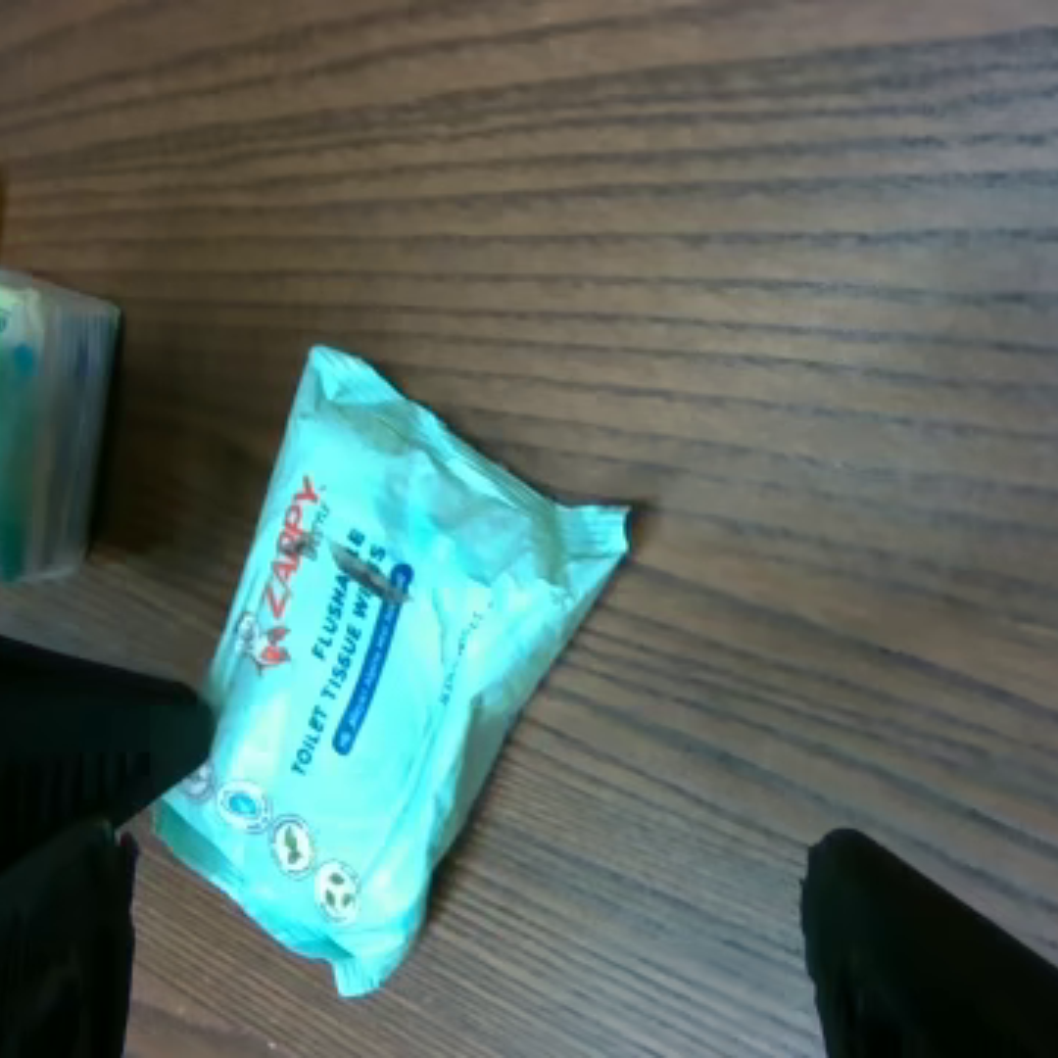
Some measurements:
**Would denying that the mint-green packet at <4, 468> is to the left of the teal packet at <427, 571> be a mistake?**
yes

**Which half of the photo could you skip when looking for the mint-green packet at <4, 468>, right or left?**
right

